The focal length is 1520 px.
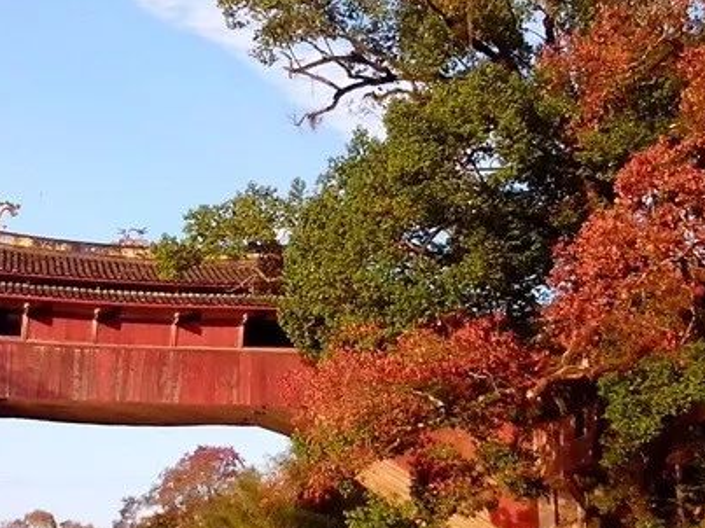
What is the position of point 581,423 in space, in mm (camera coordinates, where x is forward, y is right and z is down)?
(23677, 3519, 2476)

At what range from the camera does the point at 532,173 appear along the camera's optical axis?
76.5 feet

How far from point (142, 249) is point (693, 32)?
15.1m

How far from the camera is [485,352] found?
21297mm

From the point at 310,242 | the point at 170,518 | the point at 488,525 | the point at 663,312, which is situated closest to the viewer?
the point at 663,312

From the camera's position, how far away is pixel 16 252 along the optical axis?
3277cm

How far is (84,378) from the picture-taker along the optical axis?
32.1 metres

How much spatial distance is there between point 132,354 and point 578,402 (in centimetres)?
1200

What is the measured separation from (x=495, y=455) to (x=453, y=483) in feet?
2.44

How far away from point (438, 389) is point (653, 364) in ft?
9.64

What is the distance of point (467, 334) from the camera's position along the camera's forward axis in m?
21.3

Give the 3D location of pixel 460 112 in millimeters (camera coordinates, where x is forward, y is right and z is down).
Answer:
(22839, 1588, -2228)

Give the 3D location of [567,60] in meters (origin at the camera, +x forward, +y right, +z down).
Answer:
(23.09, 3.18, -3.01)

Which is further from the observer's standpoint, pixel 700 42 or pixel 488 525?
pixel 488 525

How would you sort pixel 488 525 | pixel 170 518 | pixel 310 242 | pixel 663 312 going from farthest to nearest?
pixel 170 518 > pixel 488 525 > pixel 310 242 > pixel 663 312

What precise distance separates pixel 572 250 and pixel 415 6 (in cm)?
752

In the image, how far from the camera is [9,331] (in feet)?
107

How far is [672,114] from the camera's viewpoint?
22.9 meters

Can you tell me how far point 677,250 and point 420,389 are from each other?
429cm

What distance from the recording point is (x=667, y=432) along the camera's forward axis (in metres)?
23.2

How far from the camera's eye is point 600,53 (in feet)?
73.5

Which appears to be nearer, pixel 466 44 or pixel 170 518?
pixel 466 44

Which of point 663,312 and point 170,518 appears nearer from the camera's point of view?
point 663,312
